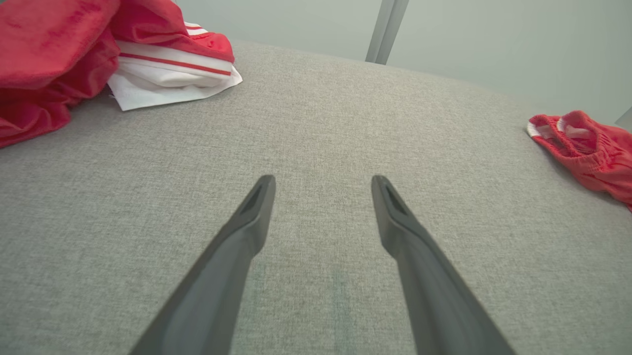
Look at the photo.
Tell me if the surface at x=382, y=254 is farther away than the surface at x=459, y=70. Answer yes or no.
no
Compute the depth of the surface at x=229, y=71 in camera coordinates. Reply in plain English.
The distance between the lens and the surface at x=229, y=71 is 22.5 cm.
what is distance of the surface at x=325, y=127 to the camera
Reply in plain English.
The z-distance from the camera to the surface at x=325, y=127 is 22.6 cm.
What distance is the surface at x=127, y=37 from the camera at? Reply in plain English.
From where the picture was taken, the surface at x=127, y=37 is about 17.6 cm away.
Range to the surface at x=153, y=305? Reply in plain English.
Relative to the camera, the surface at x=153, y=305 sits at a depth of 11.7 cm.
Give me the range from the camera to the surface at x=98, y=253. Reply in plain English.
From where the picture was taken, the surface at x=98, y=253 is about 12.6 cm away.
